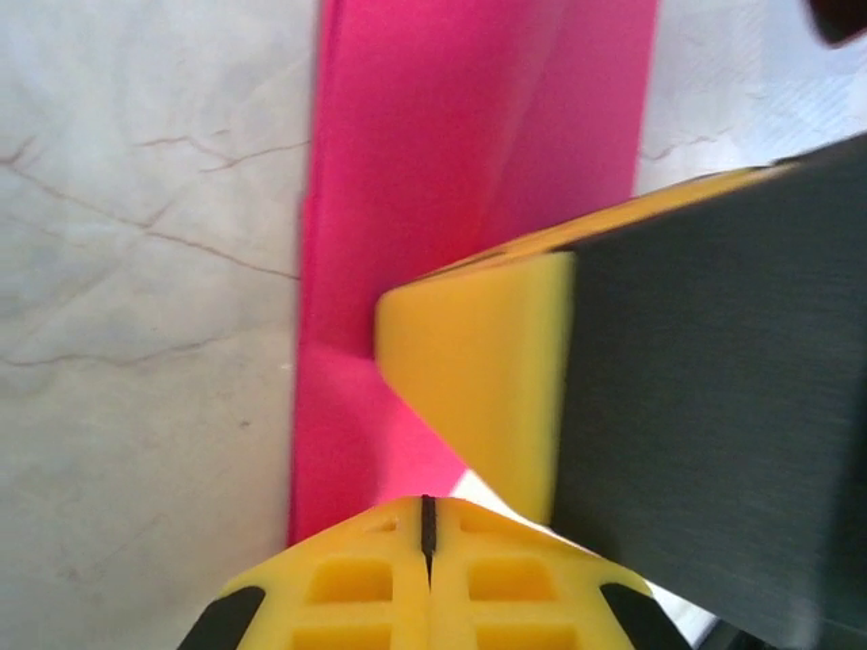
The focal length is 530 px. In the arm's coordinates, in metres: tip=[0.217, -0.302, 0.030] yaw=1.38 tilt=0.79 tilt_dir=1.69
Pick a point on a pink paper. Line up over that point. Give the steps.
Pink paper: at (480, 121)
Spot straight below the gripper: (381, 498)
Offset right in the image ≈ 0.024 m
Offset up in the image ≈ 0.070 m
Image right, in the arm's axes = (cos(yaw), sin(yaw)) = (cos(1.38), sin(1.38)) = (0.190, 0.982)
Image up, in the arm's axes = (-sin(yaw), cos(yaw)) = (-0.982, 0.190)
Move = offset right * image right + offset up * image up = 0.024 * (0.190, 0.982) + 0.070 * (-0.982, 0.190) = (-0.064, 0.037) m
Target = tip + move = (0.217, -0.302) + (-0.064, 0.037) = (0.153, -0.265) m
Distance to move = sqrt((-0.064)^2 + 0.037^2) = 0.074 m
Lined up before the move (within 0.02 m)? 0.074 >= 0.02, so no
